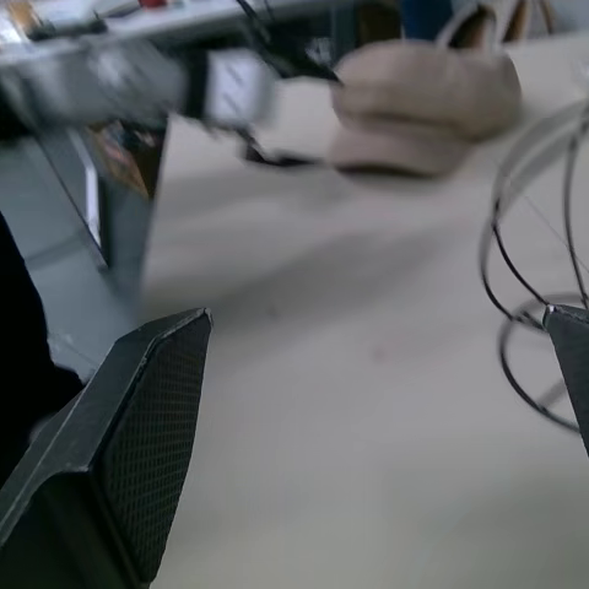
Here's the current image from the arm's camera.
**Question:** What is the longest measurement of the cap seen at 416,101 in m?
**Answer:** 0.228

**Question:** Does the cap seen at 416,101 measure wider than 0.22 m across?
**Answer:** Nope.

